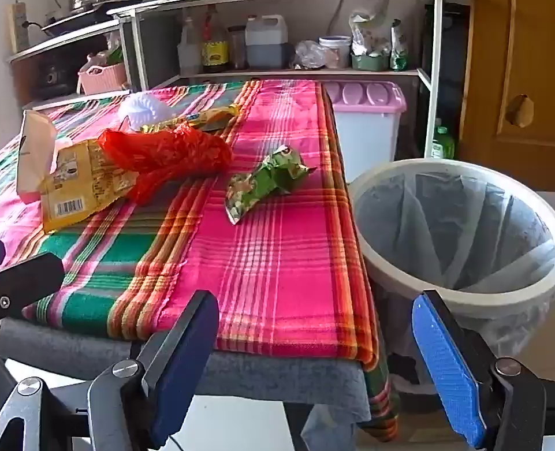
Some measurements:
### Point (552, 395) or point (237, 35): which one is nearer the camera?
Point (552, 395).

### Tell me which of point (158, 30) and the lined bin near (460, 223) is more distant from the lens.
Point (158, 30).

